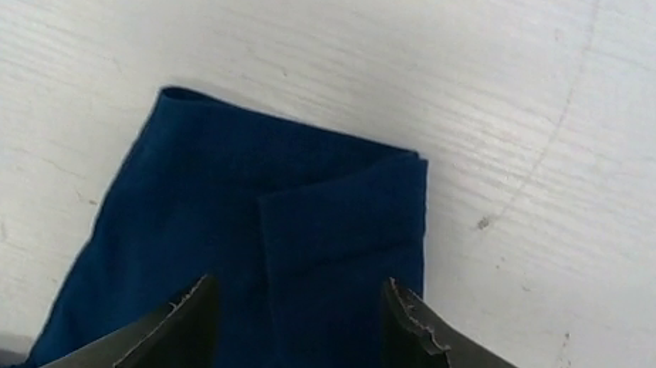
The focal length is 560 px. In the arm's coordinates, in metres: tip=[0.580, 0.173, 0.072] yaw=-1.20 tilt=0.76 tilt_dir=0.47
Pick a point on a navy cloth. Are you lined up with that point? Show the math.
Navy cloth: at (303, 216)
Going straight down, the gripper lands at: (312, 266)
Gap right in the picture ≈ -0.003 m
Gap up in the picture ≈ 0.016 m
Picture right, in the arm's axes = (cos(yaw), sin(yaw)) = (cos(-1.20), sin(-1.20)) = (0.362, -0.932)
Picture up, in the arm's axes = (-sin(yaw), cos(yaw)) = (0.932, 0.362)
Move = gap right · picture right + gap up · picture up = -0.003 · (0.362, -0.932) + 0.016 · (0.932, 0.362) = (0.014, 0.009) m
New position = tip + move = (0.580, 0.173) + (0.014, 0.009) = (0.594, 0.182) m
Distance to move = √(0.014² + 0.009²) = 0.017 m
Lined up (within 0.02 m)? 0.017 < 0.02, so yes
